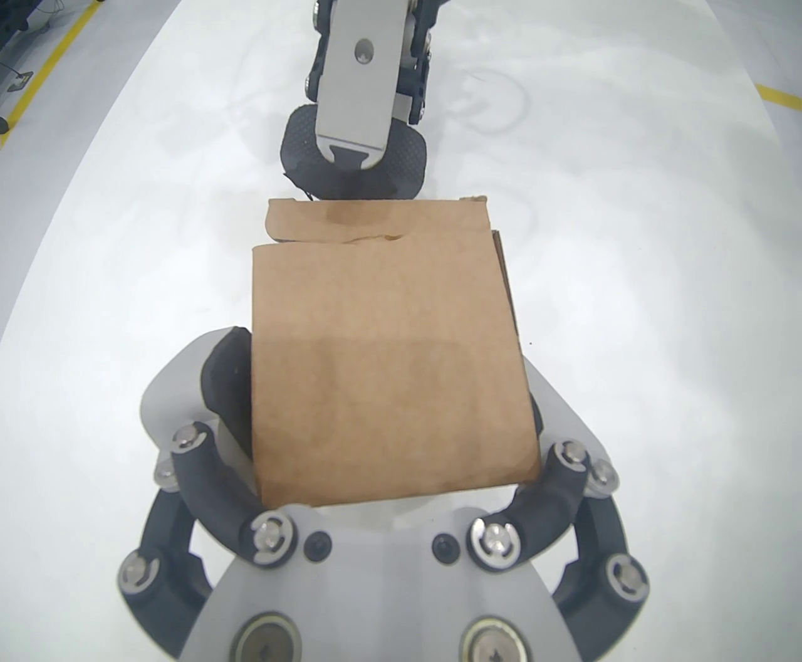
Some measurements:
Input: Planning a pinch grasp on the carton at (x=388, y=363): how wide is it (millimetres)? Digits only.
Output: 82
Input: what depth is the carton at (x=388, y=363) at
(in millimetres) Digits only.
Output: 89
